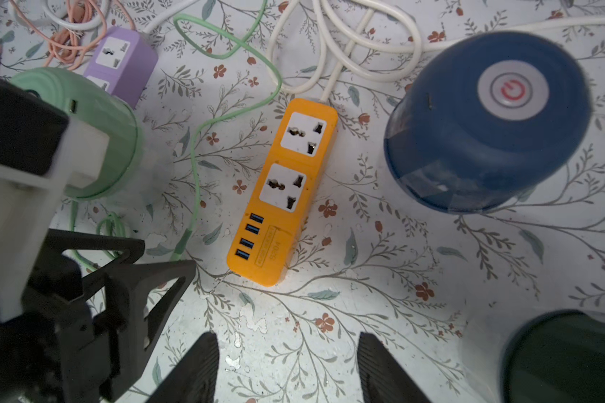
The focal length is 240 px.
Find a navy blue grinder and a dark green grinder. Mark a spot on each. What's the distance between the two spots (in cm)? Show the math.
Navy blue grinder: at (487, 123), depth: about 11.4 cm
Dark green grinder: at (573, 369), depth: about 11.3 cm
Difference in the image plane: about 11.6 cm
Depth difference = 11.4 - 11.3 = 0.1 cm
Straight-line distance = sqrt(difference in the image plane^2 + depth difference^2) = sqrt(11.6^2 + 0.1^2) = 11.6 cm
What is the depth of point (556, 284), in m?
0.19
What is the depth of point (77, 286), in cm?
12.2
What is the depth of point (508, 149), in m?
0.11
